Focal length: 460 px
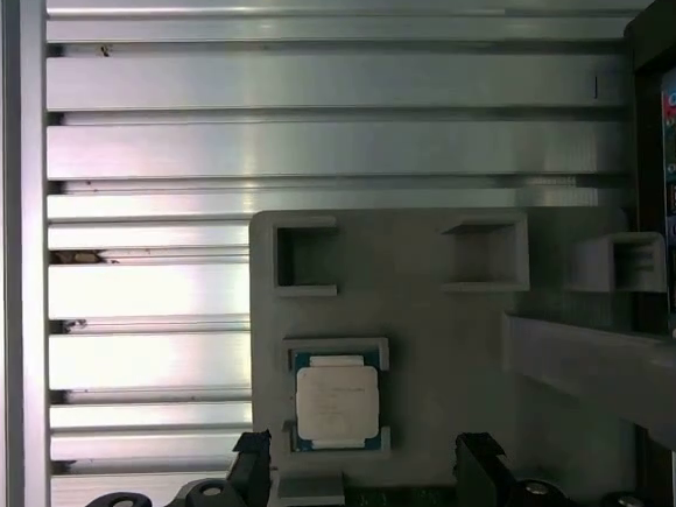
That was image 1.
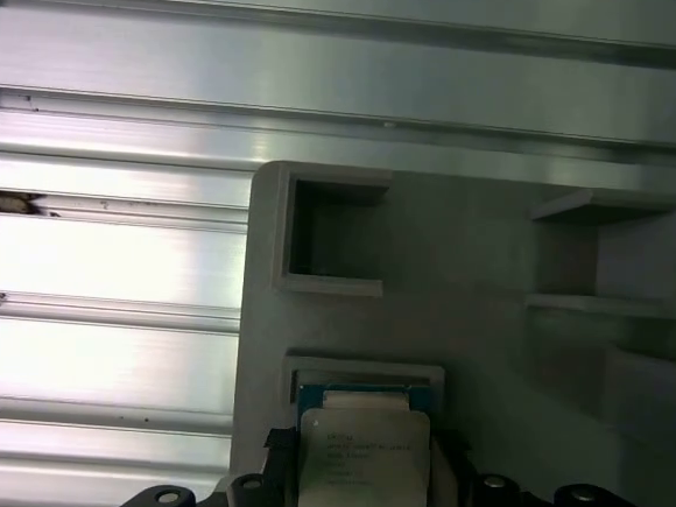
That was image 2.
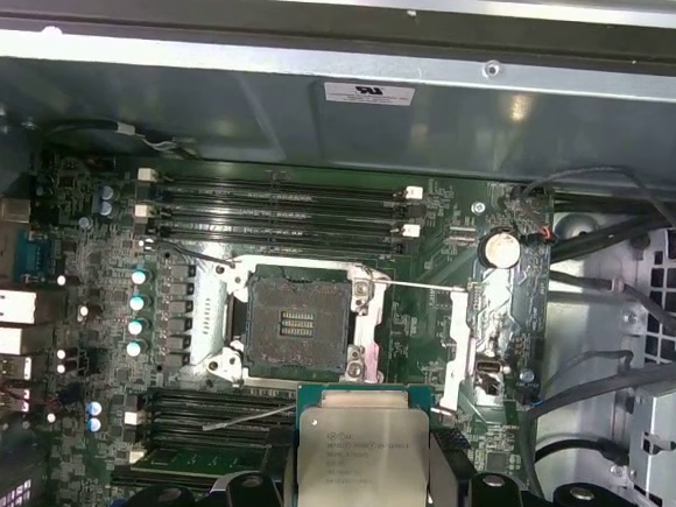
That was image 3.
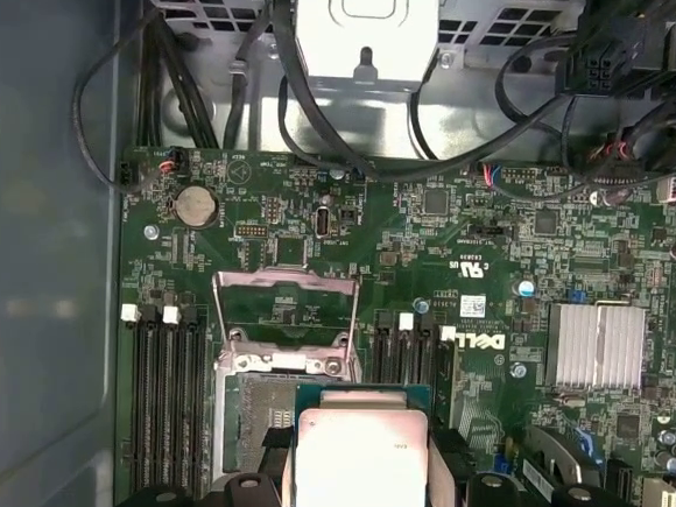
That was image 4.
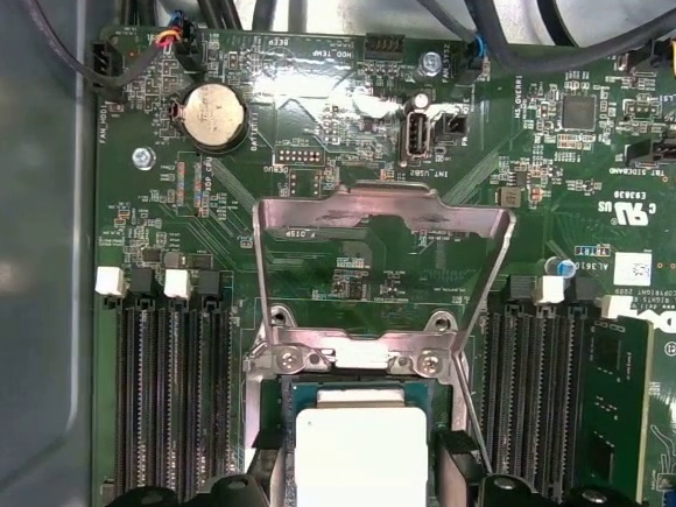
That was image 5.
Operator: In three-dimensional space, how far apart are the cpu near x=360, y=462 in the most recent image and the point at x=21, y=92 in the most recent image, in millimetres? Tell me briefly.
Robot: ~144 mm
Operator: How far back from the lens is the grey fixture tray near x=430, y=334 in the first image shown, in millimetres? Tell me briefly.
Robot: Somewhere near 257 mm.
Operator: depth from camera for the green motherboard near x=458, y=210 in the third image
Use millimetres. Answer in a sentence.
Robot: The depth is 272 mm.
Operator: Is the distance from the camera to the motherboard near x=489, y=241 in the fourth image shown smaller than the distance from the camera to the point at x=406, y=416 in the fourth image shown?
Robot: no
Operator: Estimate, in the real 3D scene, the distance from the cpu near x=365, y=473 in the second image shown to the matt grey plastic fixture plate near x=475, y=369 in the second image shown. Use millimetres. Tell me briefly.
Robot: Straight line: 60 mm.
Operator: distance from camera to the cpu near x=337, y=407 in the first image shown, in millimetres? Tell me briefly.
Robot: Roughly 238 mm from the viewpoint.
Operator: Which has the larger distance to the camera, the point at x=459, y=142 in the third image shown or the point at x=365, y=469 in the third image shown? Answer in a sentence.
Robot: I think the point at x=459, y=142 in the third image shown.
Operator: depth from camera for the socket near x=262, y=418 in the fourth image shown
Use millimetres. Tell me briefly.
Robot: 241 mm from the camera.
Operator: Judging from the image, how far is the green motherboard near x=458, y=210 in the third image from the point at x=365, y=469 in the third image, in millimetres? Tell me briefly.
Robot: Estimated: 170 mm.
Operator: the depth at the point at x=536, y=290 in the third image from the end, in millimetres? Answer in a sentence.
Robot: I'd estimate 270 mm.
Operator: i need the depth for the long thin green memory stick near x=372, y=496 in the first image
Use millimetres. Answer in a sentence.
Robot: It's about 244 mm away.
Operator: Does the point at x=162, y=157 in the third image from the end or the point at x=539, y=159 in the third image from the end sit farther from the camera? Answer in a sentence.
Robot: It would be the point at x=162, y=157 in the third image from the end.
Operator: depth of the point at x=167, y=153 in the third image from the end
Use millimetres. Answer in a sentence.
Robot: It's roughly 268 mm from the lens.
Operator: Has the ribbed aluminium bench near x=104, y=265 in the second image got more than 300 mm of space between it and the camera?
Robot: no
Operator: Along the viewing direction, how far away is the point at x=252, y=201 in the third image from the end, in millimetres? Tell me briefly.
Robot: Around 271 mm.
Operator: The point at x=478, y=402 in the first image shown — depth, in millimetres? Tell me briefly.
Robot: Roughly 256 mm.
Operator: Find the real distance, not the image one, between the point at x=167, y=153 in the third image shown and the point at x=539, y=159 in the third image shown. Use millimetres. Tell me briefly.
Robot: Close to 201 mm.
